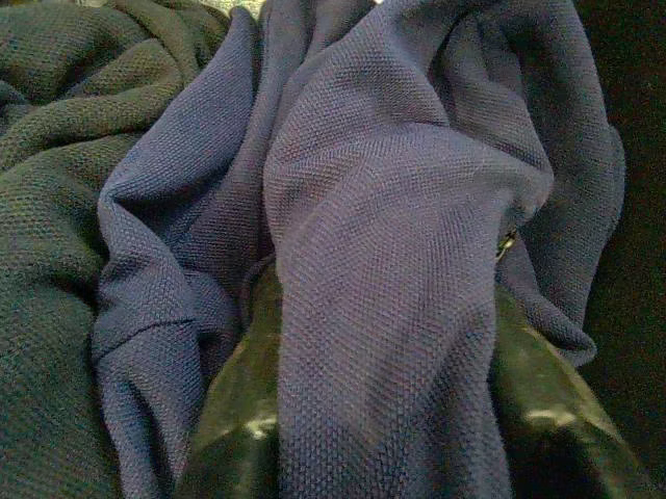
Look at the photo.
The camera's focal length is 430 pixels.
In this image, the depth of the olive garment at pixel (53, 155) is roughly 8.1cm.
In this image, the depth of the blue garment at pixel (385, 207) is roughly 6.4cm.
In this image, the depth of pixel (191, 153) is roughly 8.6cm.
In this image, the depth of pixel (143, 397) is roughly 7.0cm.
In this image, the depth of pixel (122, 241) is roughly 7.6cm.
